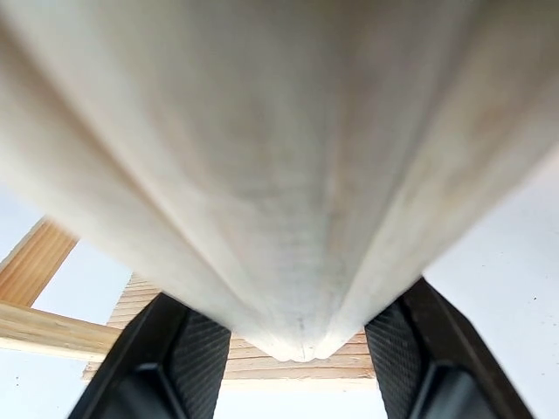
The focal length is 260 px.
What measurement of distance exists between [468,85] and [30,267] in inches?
7.51

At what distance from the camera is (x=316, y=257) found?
0.054 meters

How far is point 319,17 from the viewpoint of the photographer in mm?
34

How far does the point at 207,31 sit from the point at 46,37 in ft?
0.075

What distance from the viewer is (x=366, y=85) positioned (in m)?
0.038

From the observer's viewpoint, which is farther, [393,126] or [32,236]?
[32,236]

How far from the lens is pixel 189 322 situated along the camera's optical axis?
6.2cm

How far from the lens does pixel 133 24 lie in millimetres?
35

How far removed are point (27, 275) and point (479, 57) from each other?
0.192 m

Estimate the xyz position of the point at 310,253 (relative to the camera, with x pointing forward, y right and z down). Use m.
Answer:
(0.053, 0.004, 0.005)

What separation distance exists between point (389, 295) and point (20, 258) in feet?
0.576

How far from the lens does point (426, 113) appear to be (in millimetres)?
41

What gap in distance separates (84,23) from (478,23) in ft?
0.177

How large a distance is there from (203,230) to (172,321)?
0.026 metres

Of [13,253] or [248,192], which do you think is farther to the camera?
[13,253]

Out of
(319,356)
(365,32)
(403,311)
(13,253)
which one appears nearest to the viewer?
(365,32)

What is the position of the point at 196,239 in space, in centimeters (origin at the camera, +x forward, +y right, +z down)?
(5.2, -1.8, 0.2)

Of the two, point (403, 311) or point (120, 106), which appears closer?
point (120, 106)

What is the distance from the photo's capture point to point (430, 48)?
0.036 metres

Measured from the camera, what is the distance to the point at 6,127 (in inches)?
1.56

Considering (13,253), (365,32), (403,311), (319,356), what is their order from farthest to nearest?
(13,253) > (319,356) > (403,311) > (365,32)

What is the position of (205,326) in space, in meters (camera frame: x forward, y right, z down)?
(0.069, -0.022, 0.026)

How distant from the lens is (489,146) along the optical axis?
0.046 m
